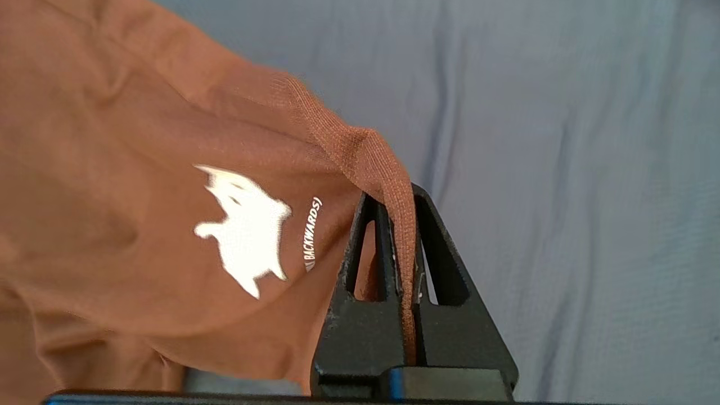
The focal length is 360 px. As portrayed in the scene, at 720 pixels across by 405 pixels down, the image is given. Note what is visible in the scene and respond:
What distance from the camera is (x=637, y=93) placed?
16.15 inches

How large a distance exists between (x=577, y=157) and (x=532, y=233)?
4.17 inches

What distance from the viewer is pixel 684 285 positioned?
33.9 centimetres

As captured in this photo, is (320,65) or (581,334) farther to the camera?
(320,65)

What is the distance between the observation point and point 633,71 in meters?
0.421

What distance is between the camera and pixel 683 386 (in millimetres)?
310

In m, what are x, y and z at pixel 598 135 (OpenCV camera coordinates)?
(0.265, -0.075, 0.392)

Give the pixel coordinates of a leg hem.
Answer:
[388,186]

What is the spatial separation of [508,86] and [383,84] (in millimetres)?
147

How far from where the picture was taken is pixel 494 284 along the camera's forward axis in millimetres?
340

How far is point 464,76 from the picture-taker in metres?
0.428

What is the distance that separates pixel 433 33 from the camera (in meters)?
0.455

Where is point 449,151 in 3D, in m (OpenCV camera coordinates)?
(0.098, -0.056, 0.390)

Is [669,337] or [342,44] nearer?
[669,337]

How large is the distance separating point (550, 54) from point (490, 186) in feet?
0.661

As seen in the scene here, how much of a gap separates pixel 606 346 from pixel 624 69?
0.321 metres

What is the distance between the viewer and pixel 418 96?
419 millimetres
